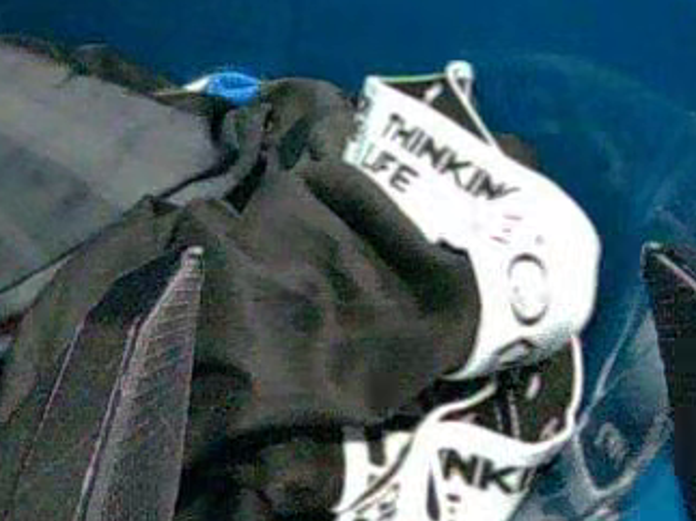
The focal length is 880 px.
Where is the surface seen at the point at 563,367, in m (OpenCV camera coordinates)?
(0.048, 0.023, 0.200)

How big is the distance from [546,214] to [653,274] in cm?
9.9

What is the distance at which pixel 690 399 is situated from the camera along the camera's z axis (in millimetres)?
99

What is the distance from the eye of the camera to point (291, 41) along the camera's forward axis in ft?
1.051

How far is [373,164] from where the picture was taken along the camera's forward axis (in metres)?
0.245

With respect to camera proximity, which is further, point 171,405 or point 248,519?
point 248,519

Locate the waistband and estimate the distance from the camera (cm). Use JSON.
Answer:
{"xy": [470, 188], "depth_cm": 22.9}

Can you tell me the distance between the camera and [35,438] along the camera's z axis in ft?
0.251

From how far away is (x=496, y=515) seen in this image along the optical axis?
182 millimetres

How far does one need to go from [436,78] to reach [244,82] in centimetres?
10.2

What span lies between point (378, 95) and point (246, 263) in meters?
0.076

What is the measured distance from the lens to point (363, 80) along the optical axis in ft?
1.027

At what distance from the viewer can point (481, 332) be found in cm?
18.9

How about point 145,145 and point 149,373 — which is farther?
point 145,145

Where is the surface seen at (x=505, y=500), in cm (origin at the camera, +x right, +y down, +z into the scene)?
(3.2, 4.8, 18.3)

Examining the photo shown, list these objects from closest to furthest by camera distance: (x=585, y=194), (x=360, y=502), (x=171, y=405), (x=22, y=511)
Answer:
(x=22, y=511) → (x=171, y=405) → (x=360, y=502) → (x=585, y=194)

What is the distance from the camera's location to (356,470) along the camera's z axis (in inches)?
7.37

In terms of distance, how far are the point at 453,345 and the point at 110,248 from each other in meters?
0.091
